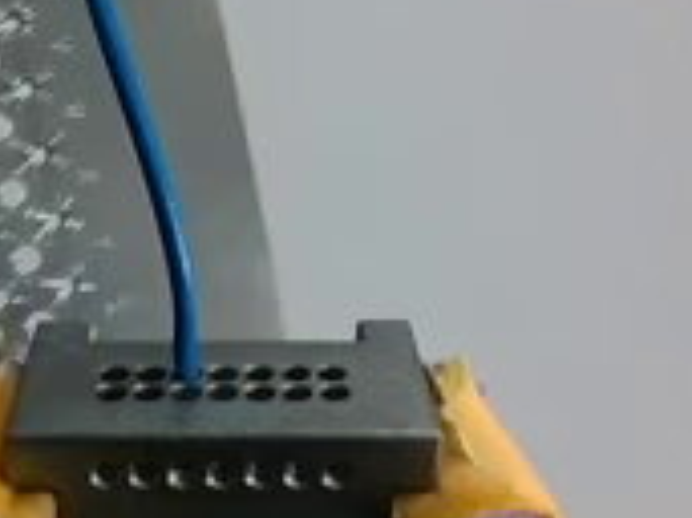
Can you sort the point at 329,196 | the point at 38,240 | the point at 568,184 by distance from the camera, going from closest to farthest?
the point at 38,240 → the point at 329,196 → the point at 568,184

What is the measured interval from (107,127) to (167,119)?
0.061 ft

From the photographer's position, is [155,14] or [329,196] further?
[329,196]

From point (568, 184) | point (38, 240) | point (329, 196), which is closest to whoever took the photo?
point (38, 240)

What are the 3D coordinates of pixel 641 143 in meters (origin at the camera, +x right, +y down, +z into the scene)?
(0.097, -0.038, 0.417)

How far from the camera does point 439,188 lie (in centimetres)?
39.6

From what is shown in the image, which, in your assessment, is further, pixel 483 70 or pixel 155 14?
pixel 483 70

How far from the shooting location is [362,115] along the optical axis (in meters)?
0.388

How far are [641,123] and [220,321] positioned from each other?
0.519ft

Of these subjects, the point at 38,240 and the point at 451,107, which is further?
the point at 451,107

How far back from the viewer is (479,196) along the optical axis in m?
0.400

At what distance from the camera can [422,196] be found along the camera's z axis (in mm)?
394

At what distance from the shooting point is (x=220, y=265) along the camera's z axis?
363 millimetres

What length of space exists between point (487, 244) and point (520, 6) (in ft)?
0.256

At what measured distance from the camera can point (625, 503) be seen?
40.9cm

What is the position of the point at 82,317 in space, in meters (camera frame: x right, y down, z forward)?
(-0.077, 0.017, 0.351)

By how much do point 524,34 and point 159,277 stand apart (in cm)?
14.4

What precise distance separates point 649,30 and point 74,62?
191mm

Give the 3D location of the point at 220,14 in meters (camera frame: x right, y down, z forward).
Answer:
(-0.038, -0.074, 0.367)

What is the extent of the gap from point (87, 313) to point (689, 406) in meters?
0.202

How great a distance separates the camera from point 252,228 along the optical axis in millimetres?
367

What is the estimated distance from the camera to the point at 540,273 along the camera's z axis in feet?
1.334

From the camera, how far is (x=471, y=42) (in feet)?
1.306
